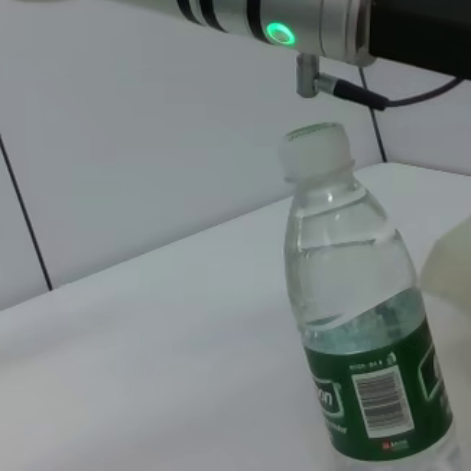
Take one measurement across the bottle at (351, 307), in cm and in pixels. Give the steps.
Actual size: about 5.7 cm
Endpoints: (297, 321), (418, 290)
Apparent size = sqrt((418 - 297)^2 + (321 - 290)^2) = 125 px
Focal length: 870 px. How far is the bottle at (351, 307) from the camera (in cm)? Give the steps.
Distance = focal length * actual size / apparent size = 870 * 5.7 / 125 = 39.7 cm
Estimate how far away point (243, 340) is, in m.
0.641
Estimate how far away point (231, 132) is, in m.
0.954
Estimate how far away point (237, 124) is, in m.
0.955
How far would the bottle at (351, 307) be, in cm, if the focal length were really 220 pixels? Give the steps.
Distance = focal length * actual size / apparent size = 220 * 5.7 / 125 = 10.0 cm
